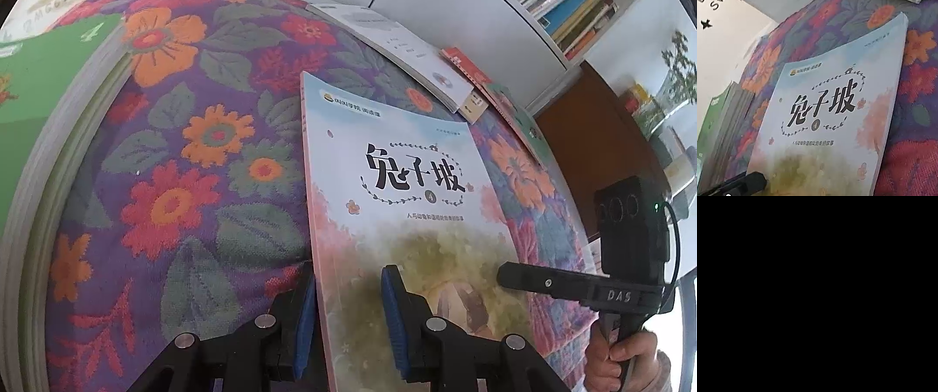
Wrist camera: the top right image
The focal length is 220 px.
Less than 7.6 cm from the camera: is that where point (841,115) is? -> no
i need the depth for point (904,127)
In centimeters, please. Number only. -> 13.4
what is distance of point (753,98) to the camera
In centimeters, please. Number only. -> 37.0
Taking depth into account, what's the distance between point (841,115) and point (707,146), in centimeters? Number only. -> 26.5
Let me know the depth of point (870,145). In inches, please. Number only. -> 5.3
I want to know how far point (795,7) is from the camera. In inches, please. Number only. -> 24.3
